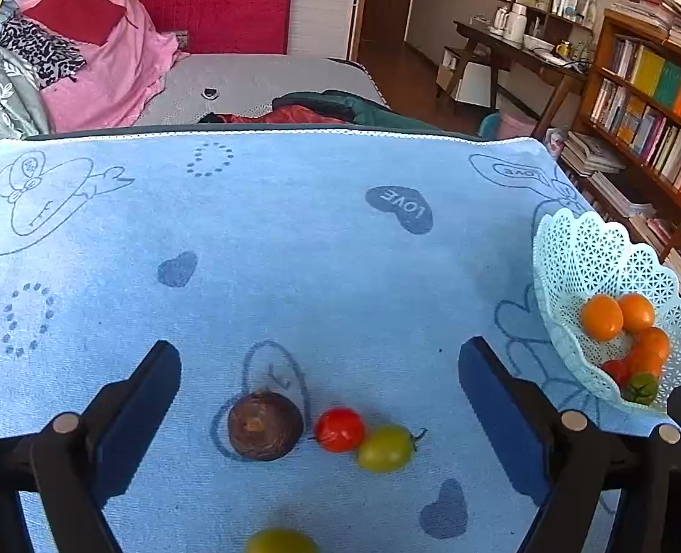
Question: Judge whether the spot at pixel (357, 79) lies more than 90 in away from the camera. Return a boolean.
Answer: false

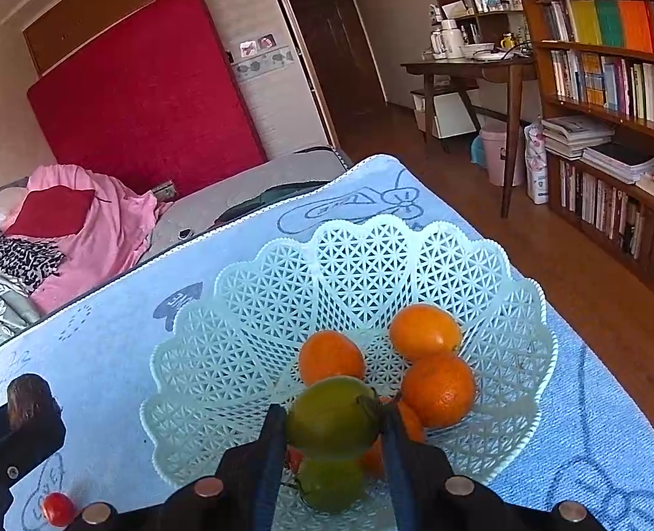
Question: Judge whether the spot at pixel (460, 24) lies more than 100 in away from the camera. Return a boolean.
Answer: false

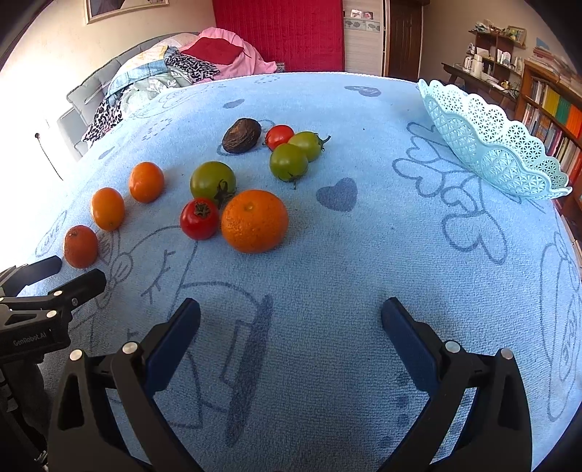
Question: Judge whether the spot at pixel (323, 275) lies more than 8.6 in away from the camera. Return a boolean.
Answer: false

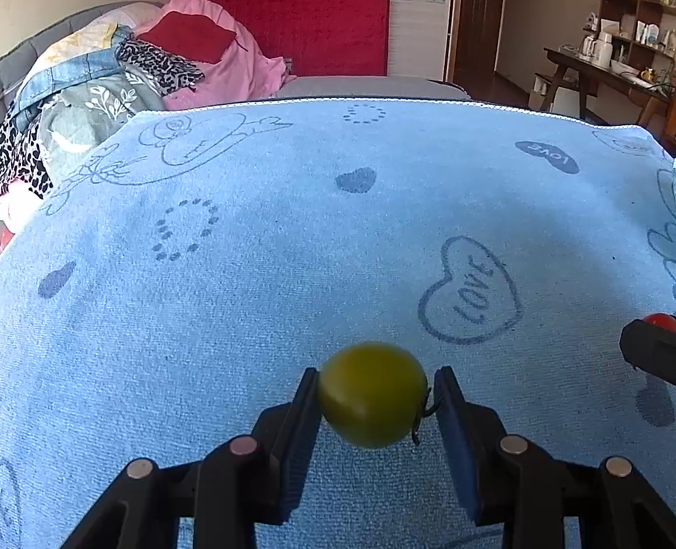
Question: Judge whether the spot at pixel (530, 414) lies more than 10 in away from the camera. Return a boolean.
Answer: false

